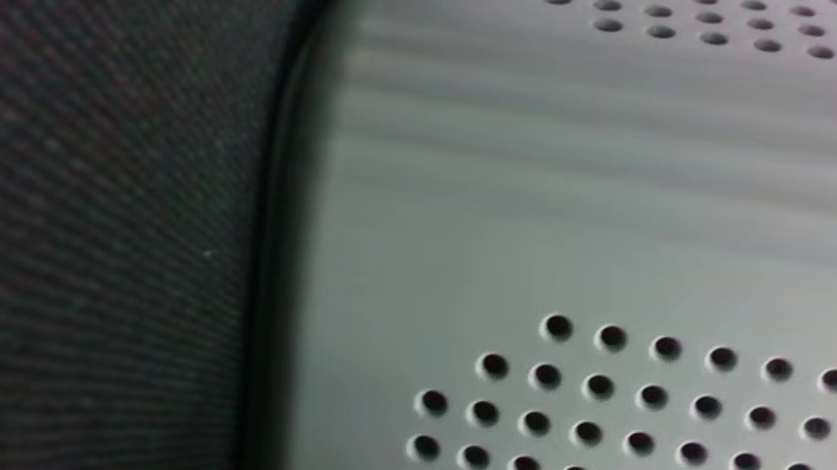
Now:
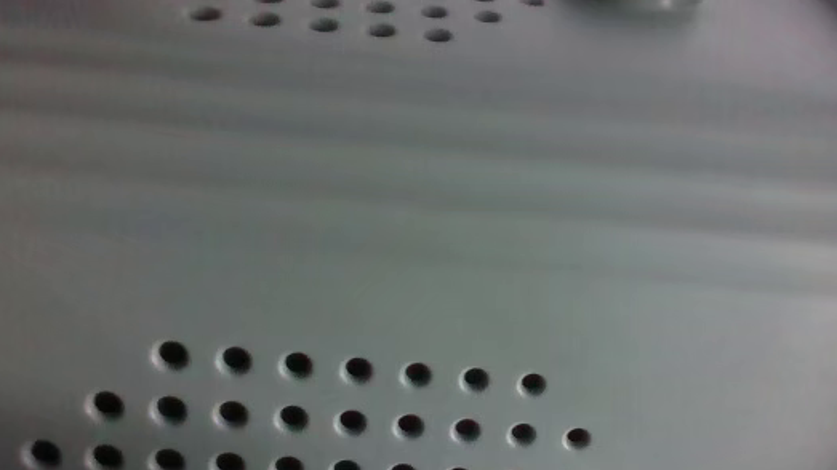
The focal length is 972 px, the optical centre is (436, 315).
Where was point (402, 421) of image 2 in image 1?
[755, 412]
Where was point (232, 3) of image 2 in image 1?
[628, 16]
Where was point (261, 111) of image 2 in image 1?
[664, 115]
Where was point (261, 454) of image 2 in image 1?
[618, 427]
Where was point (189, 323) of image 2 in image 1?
[578, 301]
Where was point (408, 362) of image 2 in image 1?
[771, 356]
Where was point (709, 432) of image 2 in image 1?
out of view
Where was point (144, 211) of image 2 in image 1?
[555, 198]
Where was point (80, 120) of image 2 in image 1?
[508, 115]
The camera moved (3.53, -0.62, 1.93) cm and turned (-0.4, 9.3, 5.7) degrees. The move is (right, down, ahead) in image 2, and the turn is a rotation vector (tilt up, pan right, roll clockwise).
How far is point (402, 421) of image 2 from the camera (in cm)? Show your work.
In image 1: (755, 412)
Lens distortion: small
With the camera's turn undone = (755, 412) rotated by (0.4, -9.3, -5.7) degrees = (595, 378)
Shift in x = 595 - 402 = 193 px
Pixels from centre = 595 - 436 = 159 px
Depth = (focal length · move right - pixels from centre · move ahead) / shift = (972 · 3.53 - 159 · 1.93) / 193 = (3431.16 - 306.87) / 193 = 3124.29 / 193 = 16.2 cm
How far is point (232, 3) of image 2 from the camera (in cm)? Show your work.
In image 1: (628, 16)
Lens distortion: small
With the camera's turn undone = (628, 16) rotated by (0.4, -9.3, -5.7) degrees = (438, 4)
Shift in x = 438 - 232 = 206 px
Pixels from centre = 438 - 436 = 2 px
Depth = (focal length · move right - pixels from centre · move ahead) / shift = (972 · 3.53 - 2 · 1.93) / 206 = (3431.16 - 3.86) / 206 = 3427.3 / 206 = 16.6 cm
